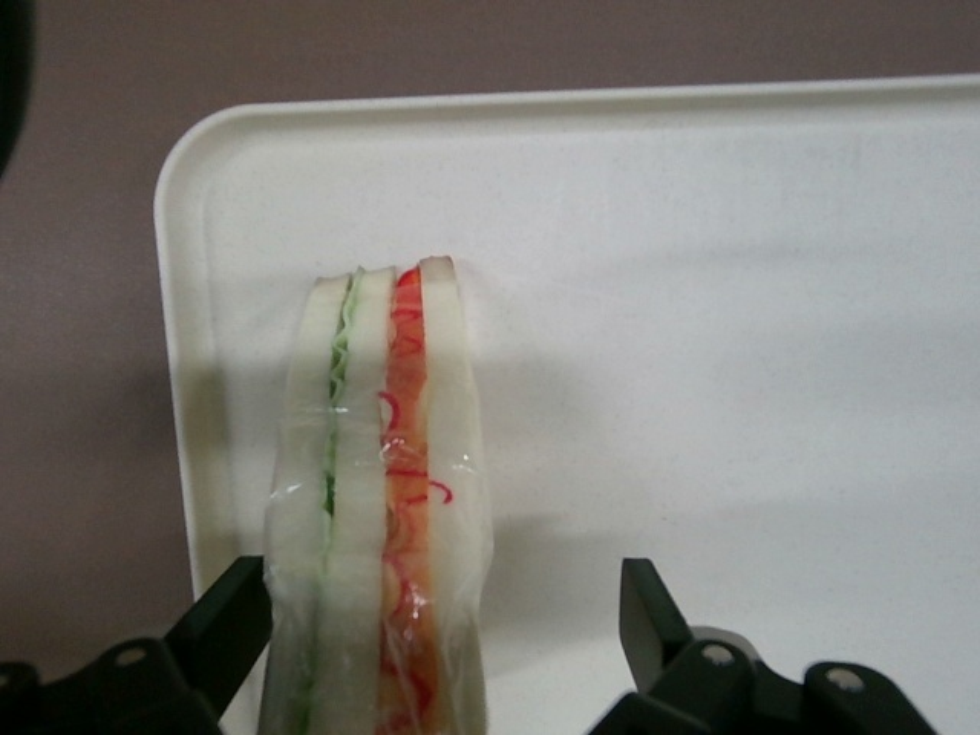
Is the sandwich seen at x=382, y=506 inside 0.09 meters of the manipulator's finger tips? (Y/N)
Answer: Y
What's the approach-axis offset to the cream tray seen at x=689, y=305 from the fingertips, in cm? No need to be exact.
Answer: 5 centimeters along the approach axis.
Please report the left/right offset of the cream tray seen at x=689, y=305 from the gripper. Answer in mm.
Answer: Looks like 80 millimeters right.
